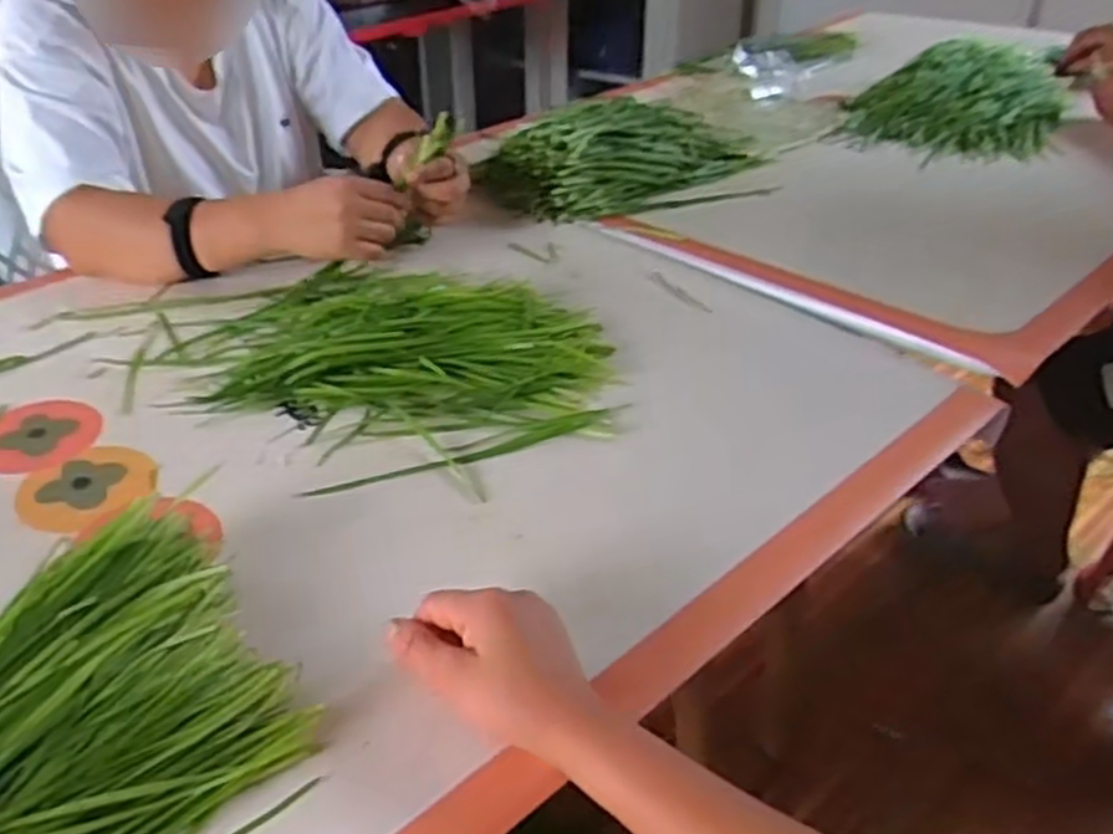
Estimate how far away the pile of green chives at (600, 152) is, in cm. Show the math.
Opposite edges: (473, 184), (743, 142)
Physical span ≈ 31.4 cm
Apparent span = √((743 − 473)² + (184 − 142)²) = 273 px
Focal length ≈ 940 px
Depth = focal length × physical span / apparent span = 940 × 31.4 / 273 = 108.1 cm
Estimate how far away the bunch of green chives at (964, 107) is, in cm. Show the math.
Opposite edges: (843, 105), (1071, 103)
Physical span ≈ 29.7 cm
Apparent span = √((1071 − 843)² + (105 − 103)²) = 228 px
Depth = focal length × physical span / apparent span = 940 × 29.7 / 228 = 122.4 cm
